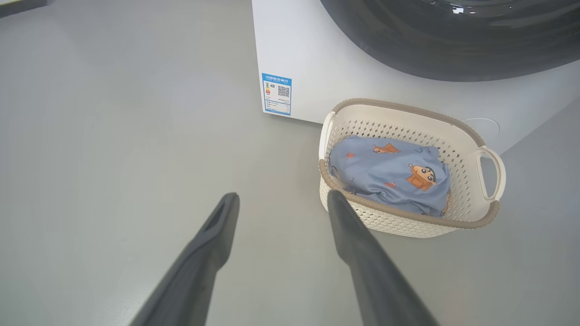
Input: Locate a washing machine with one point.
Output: (307, 50)
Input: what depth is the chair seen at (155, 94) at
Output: I don't see a chair.
